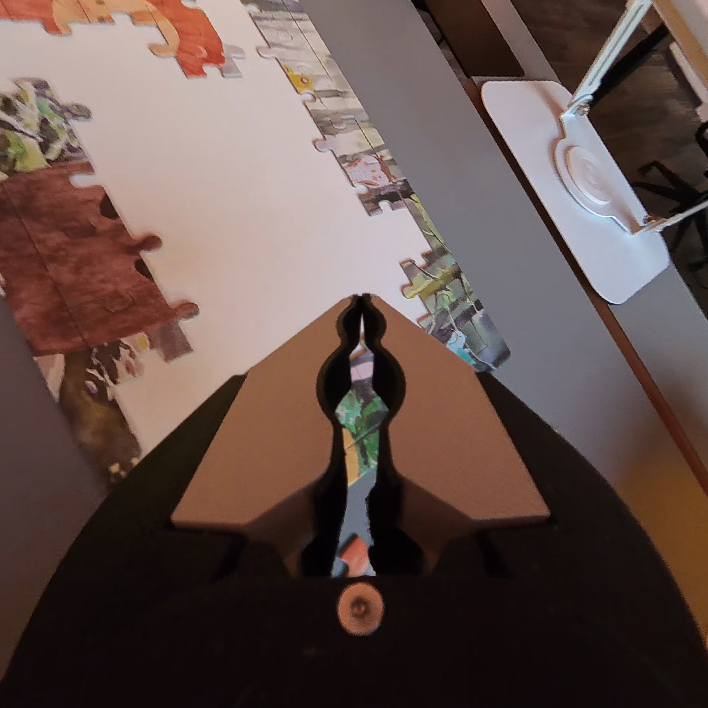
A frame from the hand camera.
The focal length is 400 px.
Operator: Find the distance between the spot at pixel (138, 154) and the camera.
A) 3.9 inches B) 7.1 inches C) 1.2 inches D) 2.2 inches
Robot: B)
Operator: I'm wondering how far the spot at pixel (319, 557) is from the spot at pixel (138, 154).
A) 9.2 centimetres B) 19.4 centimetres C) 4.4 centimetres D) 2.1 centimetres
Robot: B)
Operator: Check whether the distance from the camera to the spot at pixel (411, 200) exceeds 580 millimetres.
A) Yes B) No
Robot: B)
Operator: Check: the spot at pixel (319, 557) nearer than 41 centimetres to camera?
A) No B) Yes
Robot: B)
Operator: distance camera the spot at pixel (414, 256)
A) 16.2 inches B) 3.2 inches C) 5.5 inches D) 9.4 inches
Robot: D)
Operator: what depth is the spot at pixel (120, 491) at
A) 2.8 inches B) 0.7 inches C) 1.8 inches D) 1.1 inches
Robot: A)
